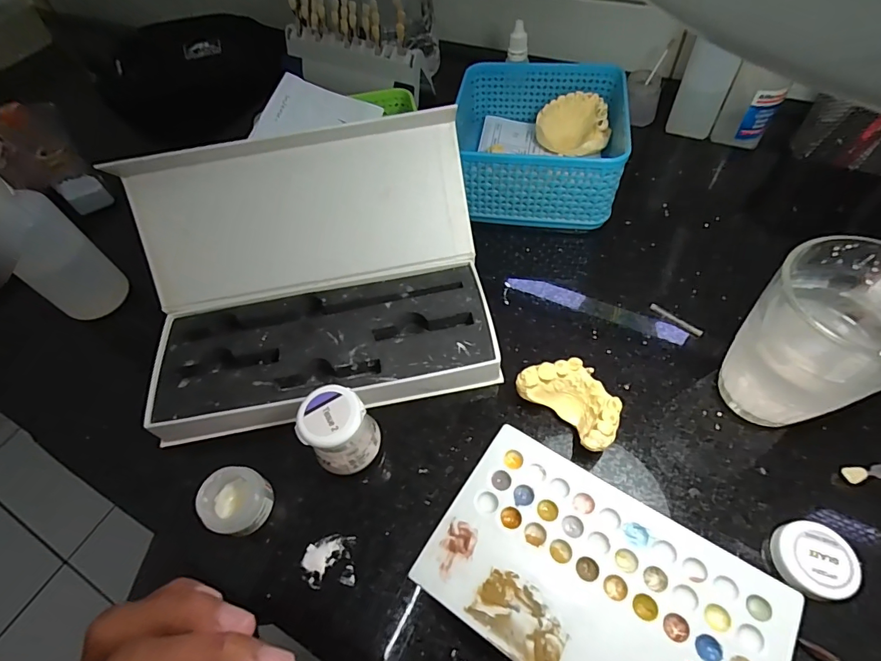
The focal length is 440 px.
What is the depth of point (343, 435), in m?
0.225
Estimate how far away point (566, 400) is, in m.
0.239
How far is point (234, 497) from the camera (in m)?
0.223
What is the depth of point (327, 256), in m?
0.227
